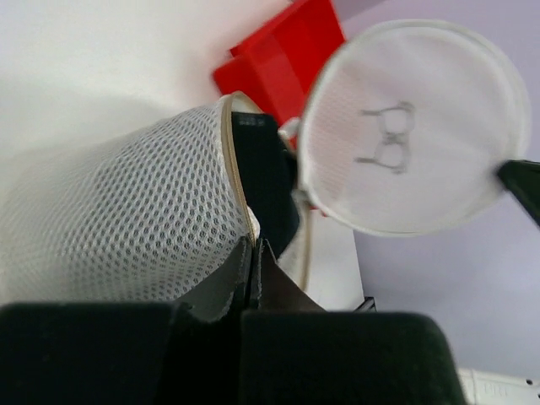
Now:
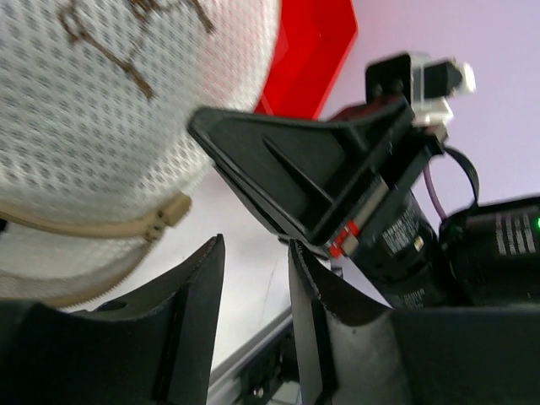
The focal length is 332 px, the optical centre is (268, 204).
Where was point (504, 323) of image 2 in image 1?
on the gripper
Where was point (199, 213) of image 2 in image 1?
hidden
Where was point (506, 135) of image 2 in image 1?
hidden
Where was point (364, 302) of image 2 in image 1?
on the gripper
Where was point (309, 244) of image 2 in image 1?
moved
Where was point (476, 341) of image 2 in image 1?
on the gripper
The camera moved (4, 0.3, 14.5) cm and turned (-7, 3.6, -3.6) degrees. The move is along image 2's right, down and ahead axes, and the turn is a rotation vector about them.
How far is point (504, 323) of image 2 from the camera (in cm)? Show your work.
Same point in image 1: it moves with the camera, so can't triangulate
Estimated depth ≈ 3.2 cm
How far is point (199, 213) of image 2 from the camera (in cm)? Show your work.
Same point in image 1: hidden, so can't triangulate
Estimated depth ≈ 36.2 cm
